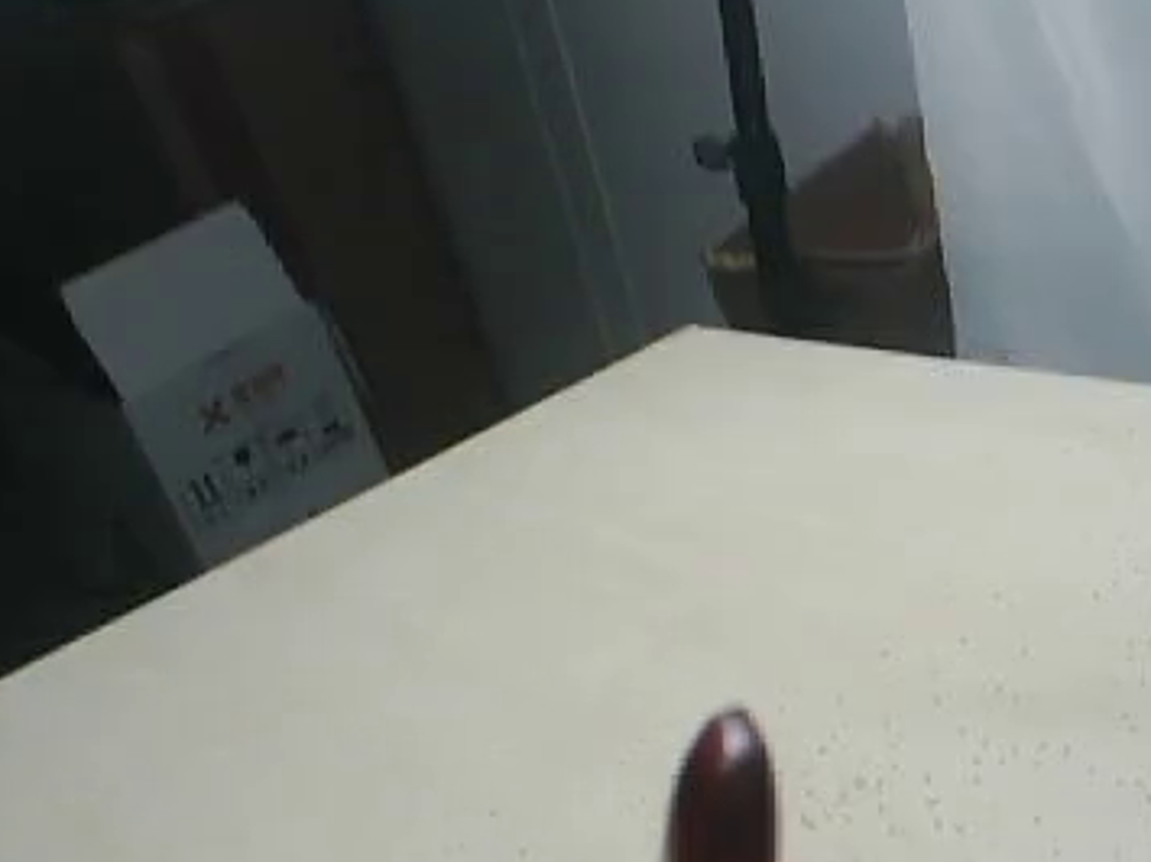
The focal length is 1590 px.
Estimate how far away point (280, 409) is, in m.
1.460
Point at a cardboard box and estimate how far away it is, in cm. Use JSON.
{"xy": [231, 377], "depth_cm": 142.4}
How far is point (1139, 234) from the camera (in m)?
0.778
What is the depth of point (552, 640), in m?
0.573
